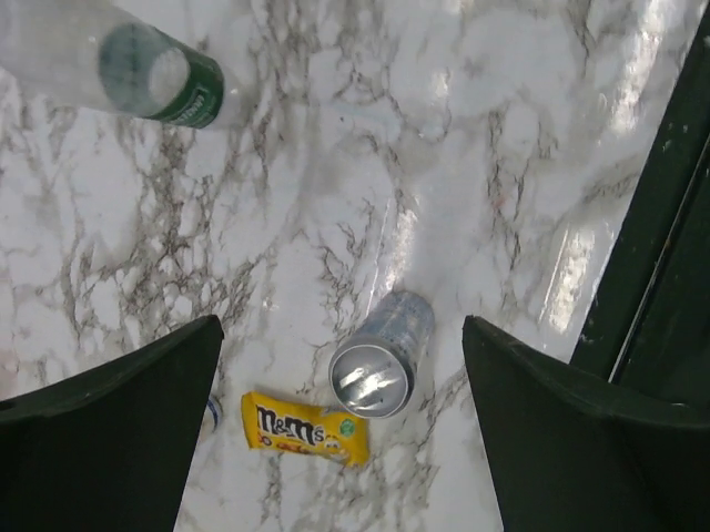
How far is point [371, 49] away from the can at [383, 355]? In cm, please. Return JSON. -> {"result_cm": 25.1}
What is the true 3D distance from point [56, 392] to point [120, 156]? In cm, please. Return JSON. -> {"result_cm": 41.5}
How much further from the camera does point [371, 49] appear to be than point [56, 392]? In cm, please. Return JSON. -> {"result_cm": 26.8}
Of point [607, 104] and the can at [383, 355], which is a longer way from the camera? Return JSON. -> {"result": "point [607, 104]"}
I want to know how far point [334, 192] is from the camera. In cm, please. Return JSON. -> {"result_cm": 38.1}
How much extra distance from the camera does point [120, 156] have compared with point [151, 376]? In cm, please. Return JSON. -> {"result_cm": 33.0}
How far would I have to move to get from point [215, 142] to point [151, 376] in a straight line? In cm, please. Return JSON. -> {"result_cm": 34.3}
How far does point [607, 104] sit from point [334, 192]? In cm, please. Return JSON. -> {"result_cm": 22.0}
